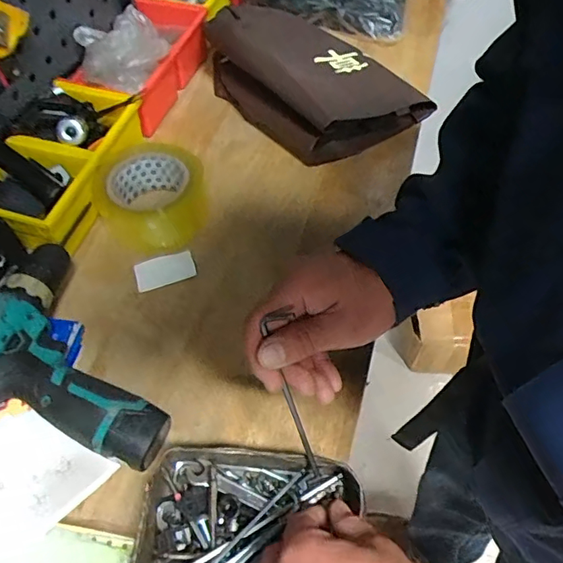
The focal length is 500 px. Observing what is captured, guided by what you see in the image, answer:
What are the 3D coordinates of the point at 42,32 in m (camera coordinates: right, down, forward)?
(-0.289, -0.301, 0.607)

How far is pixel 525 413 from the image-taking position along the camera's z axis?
0.25 meters

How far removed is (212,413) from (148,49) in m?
0.42

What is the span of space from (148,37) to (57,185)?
229mm

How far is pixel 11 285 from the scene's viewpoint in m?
0.45

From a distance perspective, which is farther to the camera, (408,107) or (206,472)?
(408,107)

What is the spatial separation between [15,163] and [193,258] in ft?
0.68

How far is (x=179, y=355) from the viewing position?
1.609 feet

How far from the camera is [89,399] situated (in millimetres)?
406

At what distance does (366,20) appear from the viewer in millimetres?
755

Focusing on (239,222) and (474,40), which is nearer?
(239,222)

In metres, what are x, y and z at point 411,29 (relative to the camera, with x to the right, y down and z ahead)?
(0.196, -0.381, 0.757)

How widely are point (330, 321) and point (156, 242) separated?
0.27m

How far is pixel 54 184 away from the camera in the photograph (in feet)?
1.67

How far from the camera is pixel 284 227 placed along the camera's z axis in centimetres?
58.1

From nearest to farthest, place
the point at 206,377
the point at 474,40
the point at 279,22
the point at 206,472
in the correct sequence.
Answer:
the point at 206,472 < the point at 206,377 < the point at 279,22 < the point at 474,40

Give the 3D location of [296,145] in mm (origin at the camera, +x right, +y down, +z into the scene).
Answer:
(20, -172, 632)

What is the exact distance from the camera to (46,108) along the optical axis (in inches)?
21.61

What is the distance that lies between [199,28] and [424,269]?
527 millimetres

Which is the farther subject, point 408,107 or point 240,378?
point 408,107

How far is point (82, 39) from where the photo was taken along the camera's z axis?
640 millimetres

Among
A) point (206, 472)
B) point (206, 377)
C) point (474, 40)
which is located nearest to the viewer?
point (206, 472)

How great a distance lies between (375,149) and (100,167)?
1.117ft
